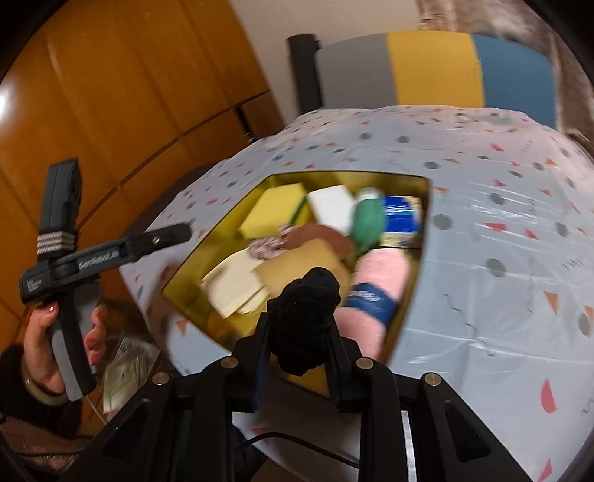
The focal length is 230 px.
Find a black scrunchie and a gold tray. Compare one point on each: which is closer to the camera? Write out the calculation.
Black scrunchie: pixel (300, 315), depth ≈ 9.4 cm
Gold tray: pixel (223, 241), depth ≈ 34.6 cm
Comparison: 9.4 < 34.6
Closer to the camera: black scrunchie
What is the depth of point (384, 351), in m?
0.167
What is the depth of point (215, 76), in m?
0.924
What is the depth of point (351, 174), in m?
0.316
